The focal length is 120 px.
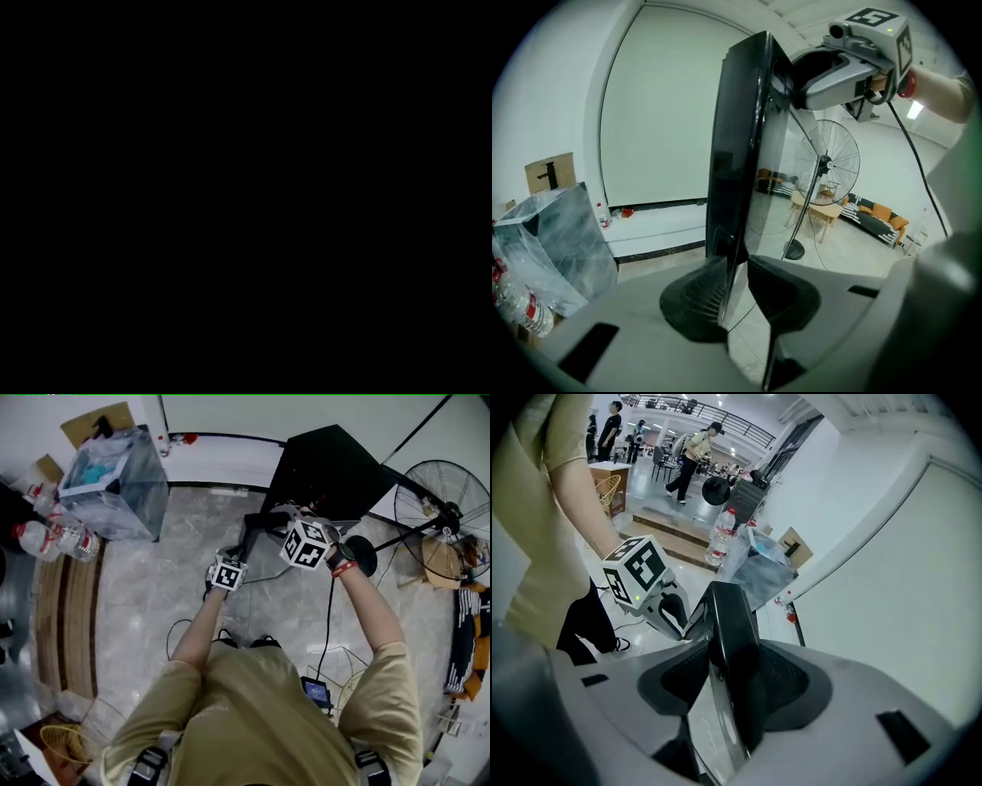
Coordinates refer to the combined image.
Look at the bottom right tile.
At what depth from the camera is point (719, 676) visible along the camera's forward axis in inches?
3.84

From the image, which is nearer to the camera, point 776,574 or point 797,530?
point 776,574

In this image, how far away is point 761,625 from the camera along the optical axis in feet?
4.339

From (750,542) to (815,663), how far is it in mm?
916

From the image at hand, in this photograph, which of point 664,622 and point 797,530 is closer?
point 664,622

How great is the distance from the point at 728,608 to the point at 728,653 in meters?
0.041

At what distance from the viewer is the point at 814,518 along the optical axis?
1000mm

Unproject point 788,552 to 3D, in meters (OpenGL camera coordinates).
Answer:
(0.502, 0.359, -1.100)

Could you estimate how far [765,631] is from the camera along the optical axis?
1251mm

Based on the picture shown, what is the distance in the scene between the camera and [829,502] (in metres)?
0.837

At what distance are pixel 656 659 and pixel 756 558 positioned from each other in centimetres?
86.4

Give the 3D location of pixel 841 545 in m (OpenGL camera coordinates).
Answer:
(0.813, 0.332, -0.738)

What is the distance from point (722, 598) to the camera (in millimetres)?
121

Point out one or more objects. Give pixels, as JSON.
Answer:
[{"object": "door", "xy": [893, 574]}]

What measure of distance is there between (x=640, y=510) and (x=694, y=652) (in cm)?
228.5

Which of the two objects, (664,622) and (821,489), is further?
(821,489)

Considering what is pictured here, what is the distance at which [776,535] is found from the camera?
157.8 cm

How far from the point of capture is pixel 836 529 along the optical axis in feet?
2.505
